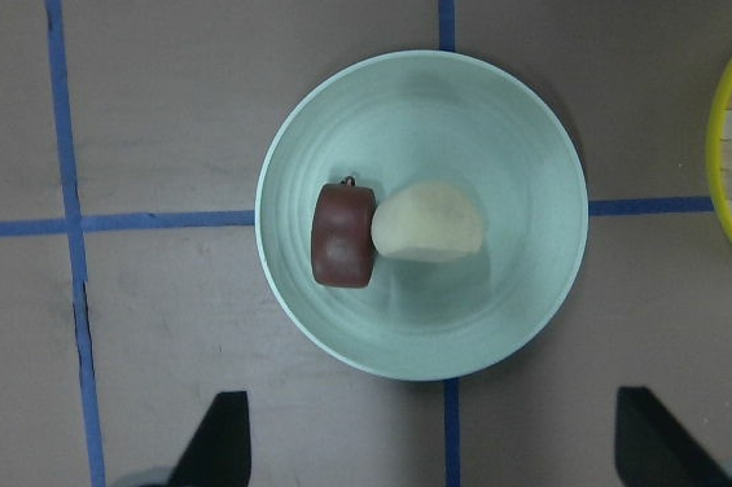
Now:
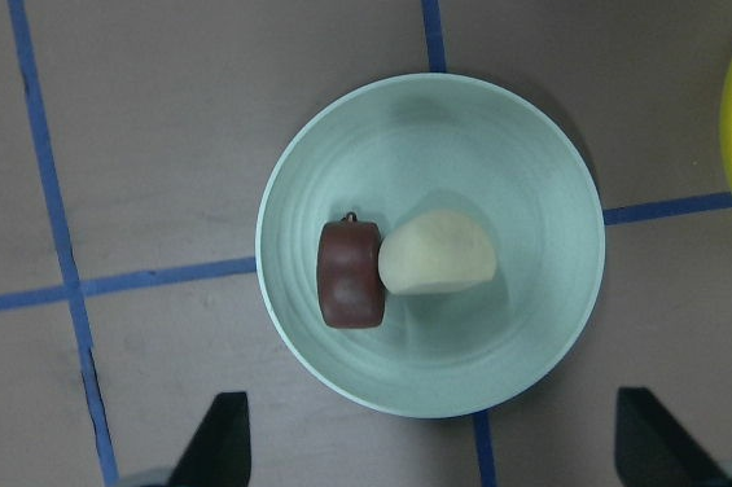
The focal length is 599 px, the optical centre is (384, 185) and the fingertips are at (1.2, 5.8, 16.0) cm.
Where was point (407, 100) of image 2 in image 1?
[415, 75]
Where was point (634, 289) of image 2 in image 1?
[609, 279]
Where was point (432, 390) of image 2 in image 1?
[409, 354]
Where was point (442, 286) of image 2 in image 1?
[430, 253]
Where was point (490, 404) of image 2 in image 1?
[463, 373]
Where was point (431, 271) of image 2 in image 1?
[421, 237]
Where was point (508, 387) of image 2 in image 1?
[481, 359]
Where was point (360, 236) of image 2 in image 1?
[357, 199]
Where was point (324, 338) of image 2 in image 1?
[312, 295]
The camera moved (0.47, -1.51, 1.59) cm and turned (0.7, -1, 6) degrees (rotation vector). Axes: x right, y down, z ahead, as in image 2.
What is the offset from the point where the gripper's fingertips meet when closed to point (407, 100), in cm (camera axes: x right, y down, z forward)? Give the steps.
Match in image 1: (415, 75)
Lens distortion: small
With the camera's turn undone = (415, 75) rotated by (-0.7, 1, -6) degrees = (414, 79)
Shift in y = 79 - 100 = -21 px
Pixels from centre = 79 - 185 = -106 px
Depth = (focal length * move down - pixels from centre * move ahead) / shift = (599 * (-1.51) - (-106) * 1.59) / (-21) = (-904.49 - (-168.54)) / (-21) = -735.95 / (-21) = 35.0 cm
Right of the camera = (x - centre x) * depth / focal length = (407 - 384) * 35.0 / 599 = 1.3 cm
Down from the camera = (y - centre y) * depth / focal length = (100 - 185) * 35.0 / 599 = -5.0 cm
Offset = (right, down, depth) - fingertips = (1.3, -5.0, 35.0) - (1.2, 5.8, 16.0) = (0.1, -10.8, 19.0) cm
Between the fingers? no
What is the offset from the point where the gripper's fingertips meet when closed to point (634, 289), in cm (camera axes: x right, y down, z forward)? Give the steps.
Match in image 1: (609, 279)
Lens distortion: small
With the camera's turn undone = (609, 279) rotated by (-0.7, 1, -6) degrees = (630, 262)
Shift in y = 262 - 289 = -27 px
Pixels from centre = 262 - 185 = 77 px
Depth = (focal length * move down - pixels from centre * move ahead) / shift = (599 * (-1.51) - 77 * 1.59) / (-27) = (-904.49 - 122.43) / (-27) = -1026.92 / (-27) = 38.0 cm
Right of the camera = (x - centre x) * depth / focal length = (634 - 384) * 38.0 / 599 = 15.9 cm
Down from the camera = (y - centre y) * depth / focal length = (289 - 185) * 38.0 / 599 = 6.6 cm
Offset = (right, down, depth) - fingertips = (15.9, 6.6, 38.0) - (1.2, 5.8, 16.0) = (14.7, 0.8, 22.0) cm
Between the fingers? no
